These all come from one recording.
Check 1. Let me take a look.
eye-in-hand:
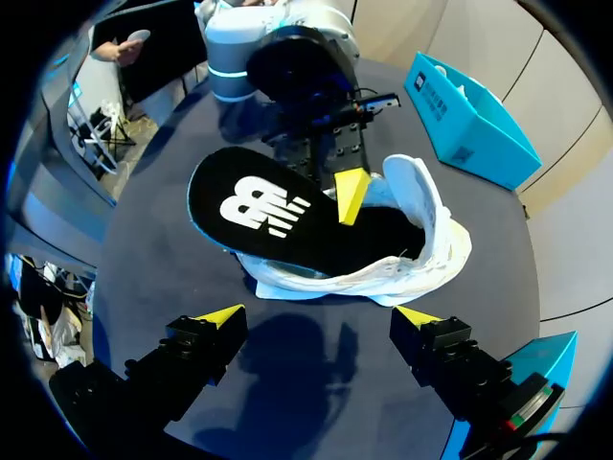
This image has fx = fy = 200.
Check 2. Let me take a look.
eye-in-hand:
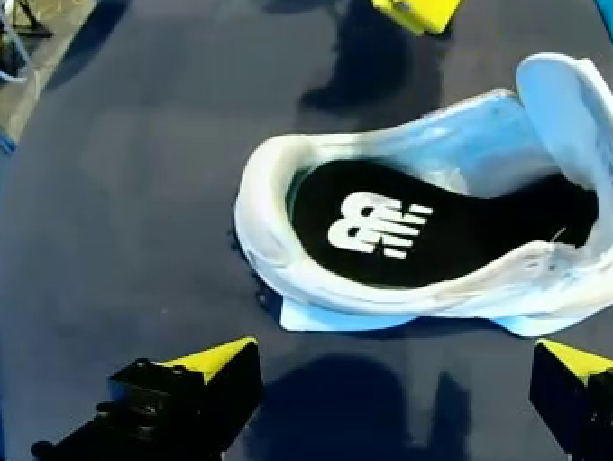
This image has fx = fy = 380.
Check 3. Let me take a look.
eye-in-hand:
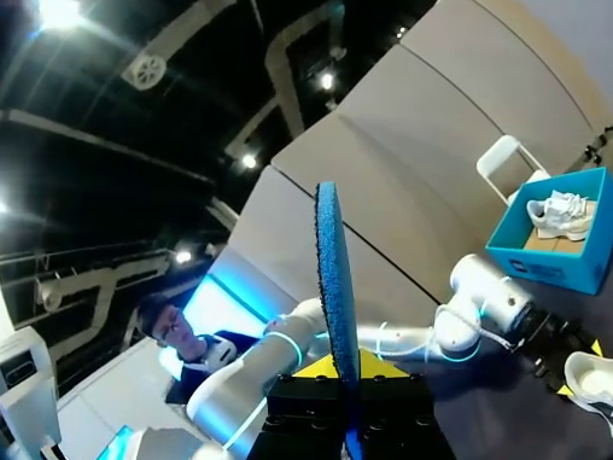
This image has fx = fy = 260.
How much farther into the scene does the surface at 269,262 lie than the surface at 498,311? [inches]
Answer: 64.1
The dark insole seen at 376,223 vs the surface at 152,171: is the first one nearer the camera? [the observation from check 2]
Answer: yes
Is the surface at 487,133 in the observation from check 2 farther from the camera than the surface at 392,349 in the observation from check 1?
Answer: no
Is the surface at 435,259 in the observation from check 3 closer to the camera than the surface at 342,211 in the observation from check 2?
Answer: no
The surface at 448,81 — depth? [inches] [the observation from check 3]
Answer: 60.2
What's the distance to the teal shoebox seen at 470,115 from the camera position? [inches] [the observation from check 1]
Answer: 9.0
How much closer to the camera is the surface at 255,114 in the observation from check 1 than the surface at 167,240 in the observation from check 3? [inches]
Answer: 162.4
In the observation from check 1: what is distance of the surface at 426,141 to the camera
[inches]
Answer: 14.4
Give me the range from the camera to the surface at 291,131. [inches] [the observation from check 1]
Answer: 6.5
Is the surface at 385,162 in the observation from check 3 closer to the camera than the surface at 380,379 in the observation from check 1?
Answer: no
